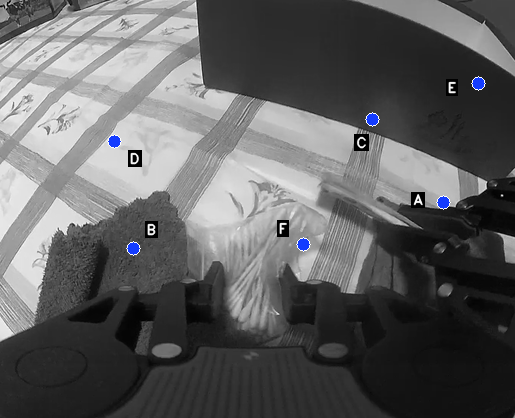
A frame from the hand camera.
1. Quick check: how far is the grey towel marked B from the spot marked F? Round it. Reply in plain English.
As the crow flies, the grey towel marked B to the spot marked F is 11 centimeters.
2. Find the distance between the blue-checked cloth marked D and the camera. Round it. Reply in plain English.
The camera is separated from the blue-checked cloth marked D by 23 centimeters.
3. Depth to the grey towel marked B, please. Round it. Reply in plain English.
From the viewpoint of this photo, the grey towel marked B is 17 centimeters away.
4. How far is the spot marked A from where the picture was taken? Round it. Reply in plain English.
The distance from the camera to the spot marked A is 21 centimeters.
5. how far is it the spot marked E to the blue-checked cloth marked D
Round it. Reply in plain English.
distance from the spot marked E to the blue-checked cloth marked D is roughly 32 centimeters
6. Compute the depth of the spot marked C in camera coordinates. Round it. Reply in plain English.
The spot marked C appears at a camera distance of 24 centimeters.
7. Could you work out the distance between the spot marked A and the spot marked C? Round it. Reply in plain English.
Straight-line distance, the spot marked A to the spot marked C: 10 centimeters.
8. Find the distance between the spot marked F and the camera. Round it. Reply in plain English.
The camera is separated from the spot marked F by 19 centimeters.
